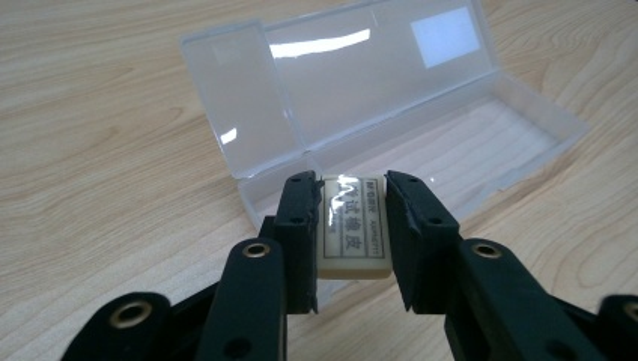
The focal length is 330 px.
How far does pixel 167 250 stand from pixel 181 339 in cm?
11.1

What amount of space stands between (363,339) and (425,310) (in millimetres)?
76

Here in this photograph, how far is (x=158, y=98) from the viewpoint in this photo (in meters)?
0.231

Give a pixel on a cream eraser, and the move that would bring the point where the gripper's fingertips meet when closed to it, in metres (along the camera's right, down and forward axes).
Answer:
(355,226), offset (0.002, 0.006, -0.014)

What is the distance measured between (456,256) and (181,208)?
150 mm

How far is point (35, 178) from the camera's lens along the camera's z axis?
18.5 cm

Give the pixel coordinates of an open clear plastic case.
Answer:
(482, 142)

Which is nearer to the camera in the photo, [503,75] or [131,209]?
[131,209]

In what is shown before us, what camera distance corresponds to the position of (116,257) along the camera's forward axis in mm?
159

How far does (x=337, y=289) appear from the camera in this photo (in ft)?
0.513

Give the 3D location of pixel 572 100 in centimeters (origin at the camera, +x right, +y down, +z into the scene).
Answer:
(20.2, -6.4, 25.8)

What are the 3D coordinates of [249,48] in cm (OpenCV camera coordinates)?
(-3.5, -6.7, 16.5)

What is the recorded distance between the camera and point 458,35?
23.1cm

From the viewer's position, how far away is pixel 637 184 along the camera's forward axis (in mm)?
207

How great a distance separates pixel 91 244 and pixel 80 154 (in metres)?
0.067

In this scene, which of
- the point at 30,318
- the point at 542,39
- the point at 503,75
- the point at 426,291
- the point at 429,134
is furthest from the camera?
the point at 542,39

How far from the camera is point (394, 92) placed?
209mm

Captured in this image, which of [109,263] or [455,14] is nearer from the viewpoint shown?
[109,263]

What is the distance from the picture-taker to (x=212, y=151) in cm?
20.4
